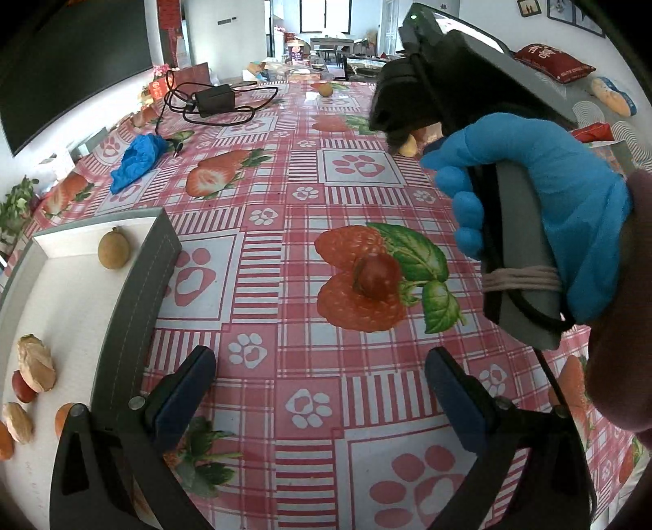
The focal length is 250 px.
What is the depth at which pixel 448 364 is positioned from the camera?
8.7 cm

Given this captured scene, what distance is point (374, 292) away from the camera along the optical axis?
12.8 cm

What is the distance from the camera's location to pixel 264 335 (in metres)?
0.12

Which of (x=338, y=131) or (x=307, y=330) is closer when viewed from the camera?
(x=307, y=330)

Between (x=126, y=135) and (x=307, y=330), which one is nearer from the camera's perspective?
(x=307, y=330)

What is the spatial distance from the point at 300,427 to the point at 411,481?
57 millimetres

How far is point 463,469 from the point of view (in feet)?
0.25

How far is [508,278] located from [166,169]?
1.018ft

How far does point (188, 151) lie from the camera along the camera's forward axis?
0.25 m

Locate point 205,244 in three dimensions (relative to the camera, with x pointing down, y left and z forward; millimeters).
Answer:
(-22, 76, 154)

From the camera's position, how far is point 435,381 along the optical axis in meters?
0.09

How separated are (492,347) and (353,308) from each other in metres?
0.09

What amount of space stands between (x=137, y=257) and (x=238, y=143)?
0.20 meters

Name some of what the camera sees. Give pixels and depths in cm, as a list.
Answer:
- dark red fruit [375,277]: 12.6 cm
- grey-walled tray [135,294]: 10.0 cm
- brown round fruit [114,253]: 12.7 cm

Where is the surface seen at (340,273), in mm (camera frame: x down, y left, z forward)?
(-2, -12, 141)

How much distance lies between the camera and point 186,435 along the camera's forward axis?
0.283ft

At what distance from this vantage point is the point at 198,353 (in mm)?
93
